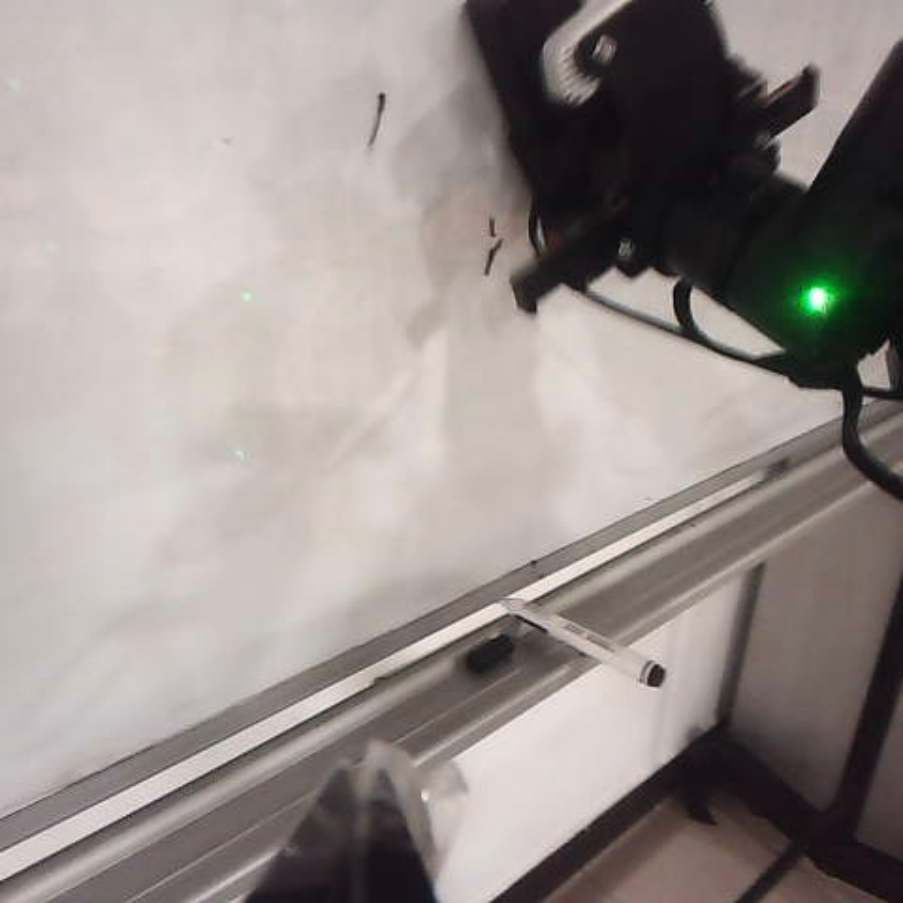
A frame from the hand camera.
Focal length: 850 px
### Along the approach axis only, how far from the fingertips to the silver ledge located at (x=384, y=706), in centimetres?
32.2 cm

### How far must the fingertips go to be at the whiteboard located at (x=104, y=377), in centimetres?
29.0 cm

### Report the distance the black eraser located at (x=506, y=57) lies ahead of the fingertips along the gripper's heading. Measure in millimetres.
371 mm

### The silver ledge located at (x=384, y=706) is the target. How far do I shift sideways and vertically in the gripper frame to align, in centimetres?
2.6 cm to the left; 31.3 cm down

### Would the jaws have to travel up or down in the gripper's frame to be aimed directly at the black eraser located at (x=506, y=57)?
up

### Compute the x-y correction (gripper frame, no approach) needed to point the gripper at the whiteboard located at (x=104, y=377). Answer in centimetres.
12.8 cm to the left; 6.2 cm down

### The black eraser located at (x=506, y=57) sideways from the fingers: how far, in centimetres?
3.8 cm to the right

